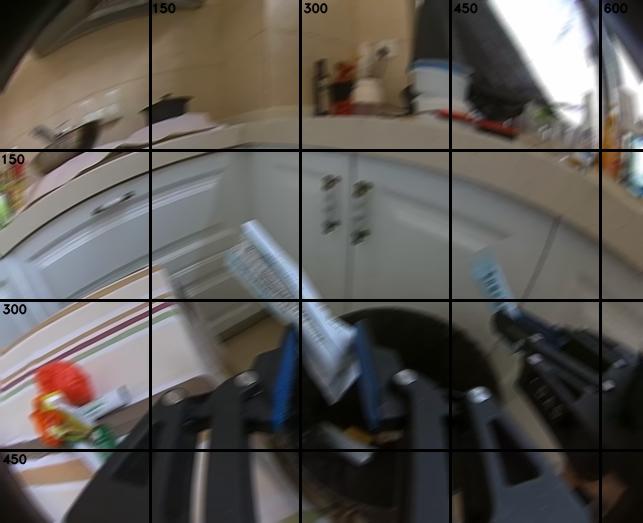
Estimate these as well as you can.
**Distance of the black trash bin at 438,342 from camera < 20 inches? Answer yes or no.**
yes

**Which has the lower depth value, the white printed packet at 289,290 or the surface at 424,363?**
Of the white printed packet at 289,290 and the surface at 424,363, the lower depth value goes to the white printed packet at 289,290.

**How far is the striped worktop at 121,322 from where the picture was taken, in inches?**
Along the camera's viewing axis, the striped worktop at 121,322 is 8.8 inches out.

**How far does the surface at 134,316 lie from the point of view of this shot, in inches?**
The range from the camera to the surface at 134,316 is 9.2 inches.

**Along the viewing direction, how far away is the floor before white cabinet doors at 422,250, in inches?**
From the look of it, the floor before white cabinet doors at 422,250 is 14.9 inches from the camera.

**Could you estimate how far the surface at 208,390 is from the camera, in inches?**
The surface at 208,390 lies at roughly 6.7 inches from the camera.

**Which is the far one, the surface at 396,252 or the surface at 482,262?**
For the surface at 396,252 versus the surface at 482,262, the deeper object is the surface at 396,252.

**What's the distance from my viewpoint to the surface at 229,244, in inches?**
Measured from the camera, the surface at 229,244 is 29.5 inches away.

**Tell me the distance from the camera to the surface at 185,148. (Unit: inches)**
From the look of it, the surface at 185,148 is 19.8 inches from the camera.

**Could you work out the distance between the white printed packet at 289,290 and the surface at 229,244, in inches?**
The Euclidean distance from the white printed packet at 289,290 to the surface at 229,244 measures 27.7 inches.

